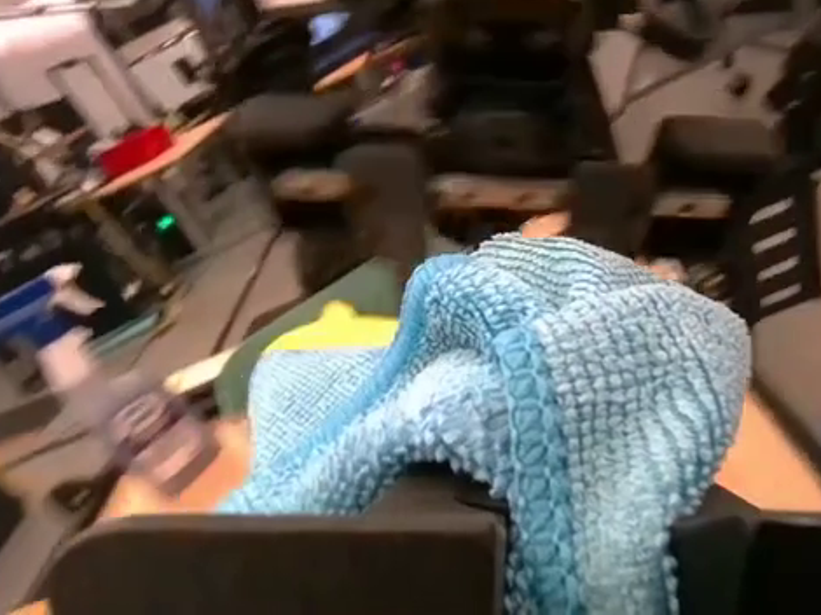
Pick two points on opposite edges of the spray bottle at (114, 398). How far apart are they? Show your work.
True size ≈ 28.6 cm
Edge pixels: (23, 285), (185, 487)
Apparent size = √((185 − 23)² + (487 − 285)²) = 259 px
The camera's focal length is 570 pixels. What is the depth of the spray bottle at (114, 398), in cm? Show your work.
Distance = focal length × true size ÷ apparent size = 570 × 28.6 ÷ 259 = 62.9 cm
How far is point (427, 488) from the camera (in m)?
0.063
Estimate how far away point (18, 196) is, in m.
4.325
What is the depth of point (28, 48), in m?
4.457
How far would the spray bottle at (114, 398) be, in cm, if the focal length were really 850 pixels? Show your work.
Distance = focal length × true size ÷ apparent size = 850 × 28.6 ÷ 259 = 93.9 cm
